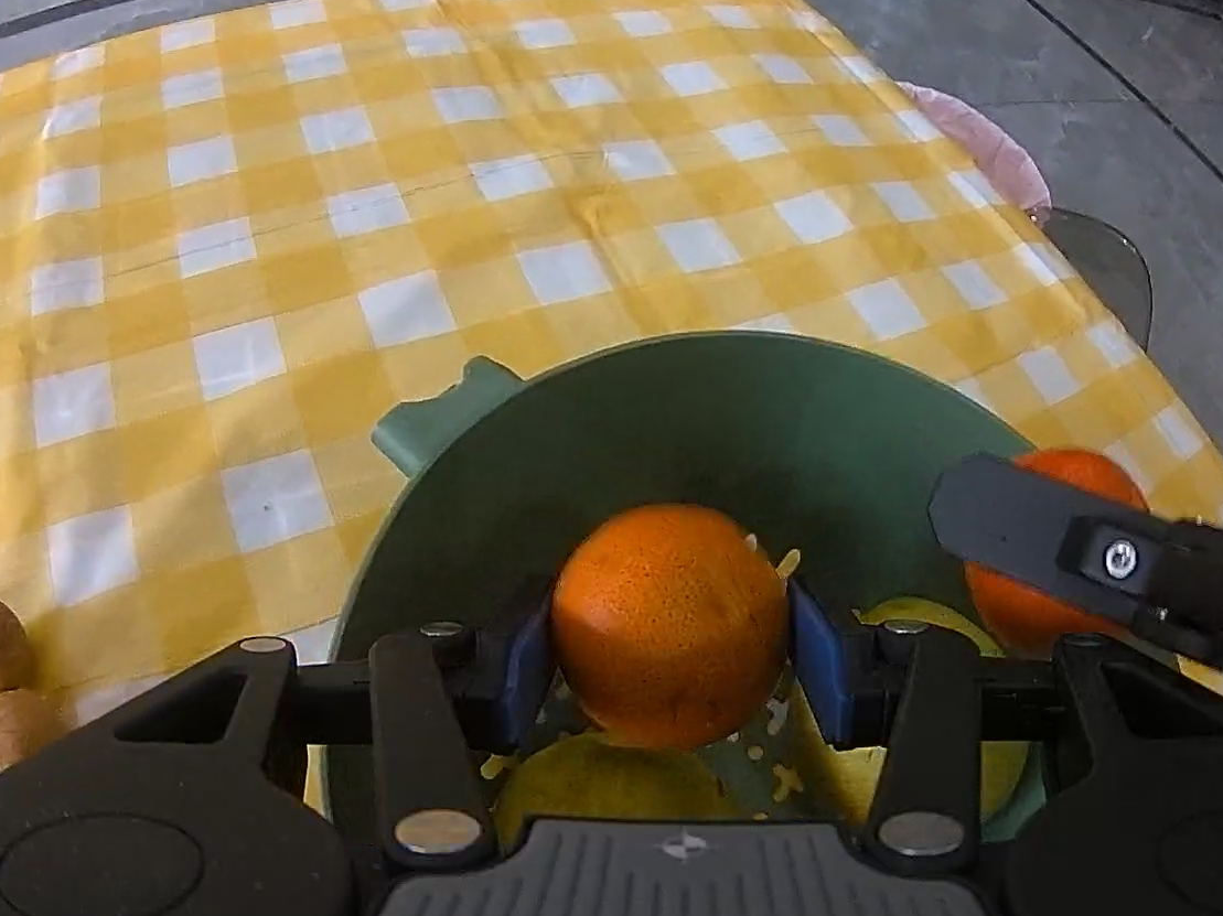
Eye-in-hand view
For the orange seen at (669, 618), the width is 3.8 cm.
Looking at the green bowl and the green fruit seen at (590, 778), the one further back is the green bowl.
